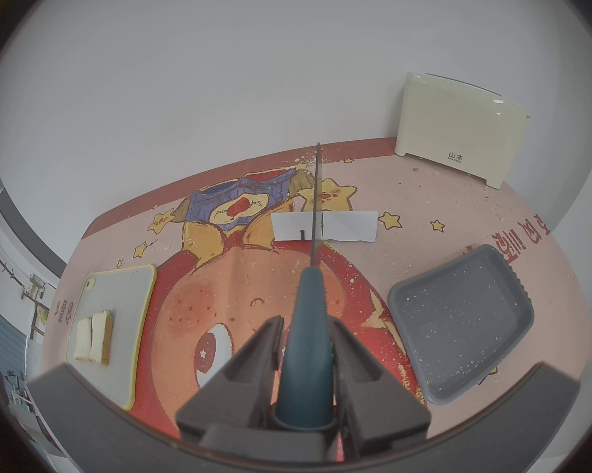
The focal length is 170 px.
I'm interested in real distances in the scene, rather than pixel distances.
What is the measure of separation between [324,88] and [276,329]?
39.0 cm

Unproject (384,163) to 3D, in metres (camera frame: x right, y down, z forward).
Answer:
(0.162, -0.135, 0.279)

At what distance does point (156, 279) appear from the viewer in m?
0.199

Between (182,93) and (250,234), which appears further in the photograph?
(182,93)

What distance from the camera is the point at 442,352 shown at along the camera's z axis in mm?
96

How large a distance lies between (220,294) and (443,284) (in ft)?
0.739

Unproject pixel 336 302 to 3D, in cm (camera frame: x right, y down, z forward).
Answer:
(3.6, 6.0, 14.8)

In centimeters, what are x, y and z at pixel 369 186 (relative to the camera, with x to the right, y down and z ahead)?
(11.2, -7.7, 24.3)

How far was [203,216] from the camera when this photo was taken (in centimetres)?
26.5

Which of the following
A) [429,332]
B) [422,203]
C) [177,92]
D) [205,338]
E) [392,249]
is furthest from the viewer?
[177,92]

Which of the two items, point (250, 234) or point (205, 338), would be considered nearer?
point (205, 338)

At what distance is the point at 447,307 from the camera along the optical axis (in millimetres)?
117

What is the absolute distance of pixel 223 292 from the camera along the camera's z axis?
0.567 feet

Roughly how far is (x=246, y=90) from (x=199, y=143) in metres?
0.155

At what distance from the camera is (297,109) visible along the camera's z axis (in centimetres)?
29.9

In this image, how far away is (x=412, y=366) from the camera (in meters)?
0.098

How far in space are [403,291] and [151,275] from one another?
0.302 metres

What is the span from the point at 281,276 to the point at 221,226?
0.415 feet

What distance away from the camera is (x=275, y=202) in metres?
0.253

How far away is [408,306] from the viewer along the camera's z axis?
0.417 feet

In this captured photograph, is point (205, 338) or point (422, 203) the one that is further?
point (422, 203)

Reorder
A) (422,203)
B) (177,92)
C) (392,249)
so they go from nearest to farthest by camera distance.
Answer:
(392,249) < (422,203) < (177,92)

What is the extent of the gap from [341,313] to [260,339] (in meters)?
0.093
